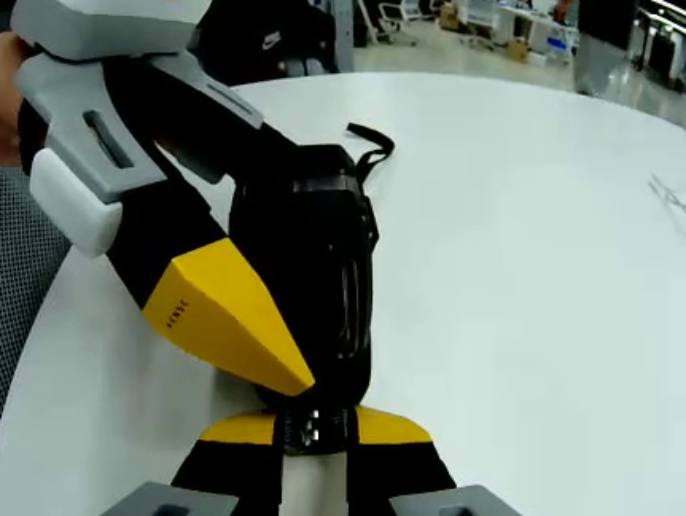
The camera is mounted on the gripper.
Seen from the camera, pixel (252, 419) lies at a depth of 9 cm.
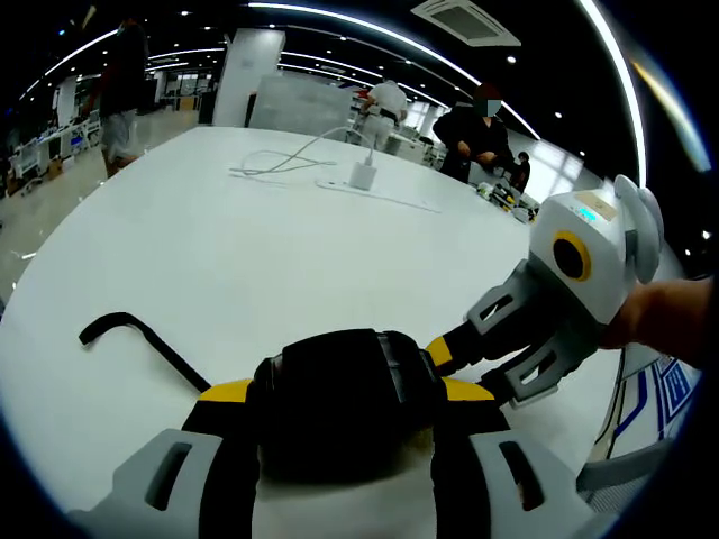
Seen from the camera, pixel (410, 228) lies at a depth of 40 cm.
